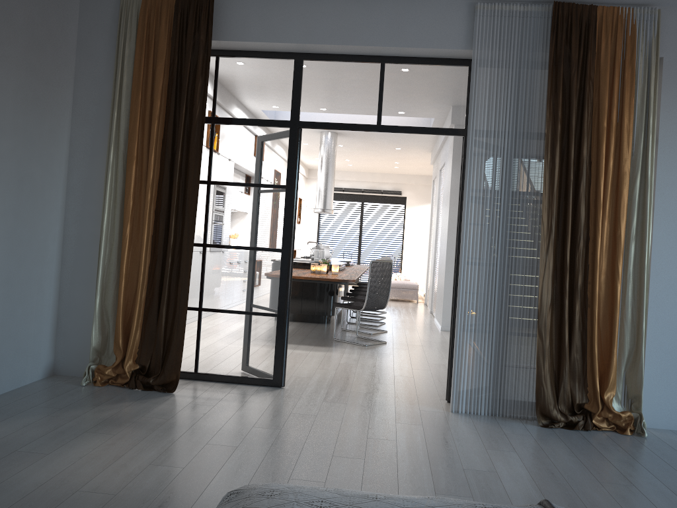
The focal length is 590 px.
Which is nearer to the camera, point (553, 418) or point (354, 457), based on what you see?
point (354, 457)

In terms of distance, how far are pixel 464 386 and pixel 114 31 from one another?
3.86 metres

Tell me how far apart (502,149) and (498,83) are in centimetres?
50

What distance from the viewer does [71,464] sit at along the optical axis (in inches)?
115

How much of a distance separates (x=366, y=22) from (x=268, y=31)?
0.76 metres

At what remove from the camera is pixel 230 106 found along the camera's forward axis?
4.79 metres

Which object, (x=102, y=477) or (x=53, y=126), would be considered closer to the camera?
(x=102, y=477)

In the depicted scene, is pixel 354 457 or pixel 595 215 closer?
pixel 354 457

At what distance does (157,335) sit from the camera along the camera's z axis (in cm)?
440

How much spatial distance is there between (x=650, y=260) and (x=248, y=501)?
3678 millimetres

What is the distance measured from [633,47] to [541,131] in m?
0.88

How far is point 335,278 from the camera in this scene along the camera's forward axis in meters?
6.70

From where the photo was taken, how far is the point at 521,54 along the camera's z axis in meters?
4.34

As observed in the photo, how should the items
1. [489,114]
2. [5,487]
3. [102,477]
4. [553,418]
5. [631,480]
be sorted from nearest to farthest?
[5,487] < [102,477] < [631,480] < [553,418] < [489,114]

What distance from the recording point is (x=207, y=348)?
4.77 meters

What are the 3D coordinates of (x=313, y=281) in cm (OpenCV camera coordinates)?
(-28, 48, 658)

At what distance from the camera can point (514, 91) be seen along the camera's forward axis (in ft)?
14.2

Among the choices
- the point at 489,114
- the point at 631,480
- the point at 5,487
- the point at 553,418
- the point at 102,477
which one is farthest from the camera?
the point at 489,114

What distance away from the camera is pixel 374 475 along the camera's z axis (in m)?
3.02

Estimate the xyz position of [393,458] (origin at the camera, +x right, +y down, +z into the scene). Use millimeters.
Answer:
(306, 1234, 3288)

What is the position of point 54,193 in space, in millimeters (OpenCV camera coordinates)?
(-2184, -347, 4507)

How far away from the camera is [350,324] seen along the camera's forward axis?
28.7ft

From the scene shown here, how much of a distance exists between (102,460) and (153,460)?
0.25 m
